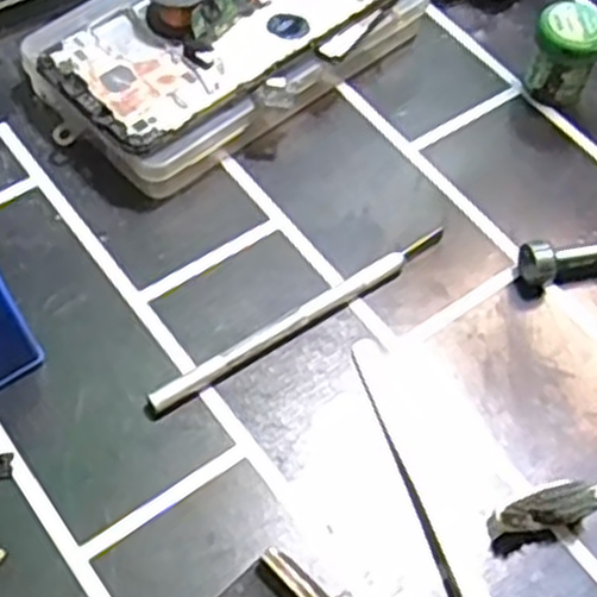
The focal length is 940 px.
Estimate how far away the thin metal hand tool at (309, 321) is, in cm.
36.4
